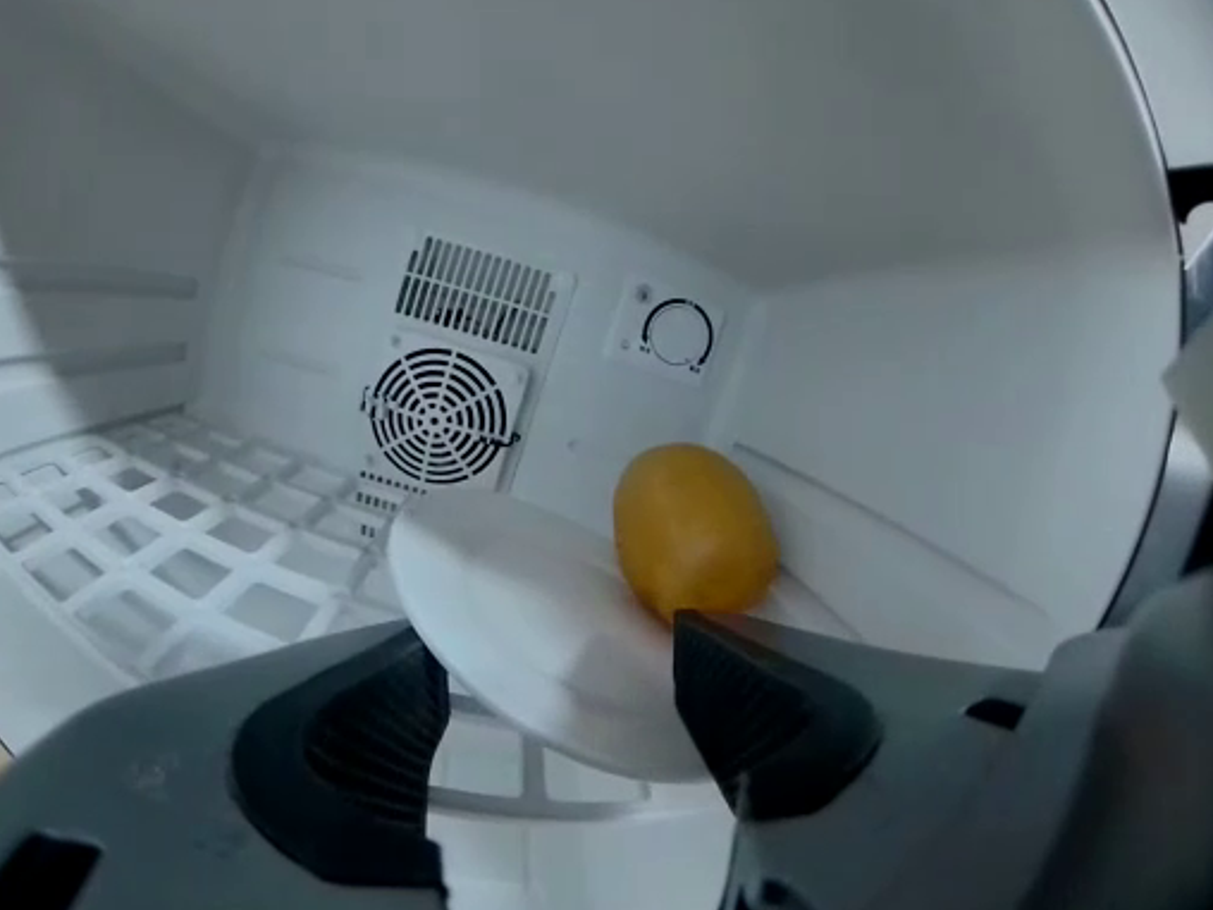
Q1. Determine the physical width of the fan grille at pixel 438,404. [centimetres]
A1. 7.7

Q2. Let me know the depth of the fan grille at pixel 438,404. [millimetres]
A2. 188

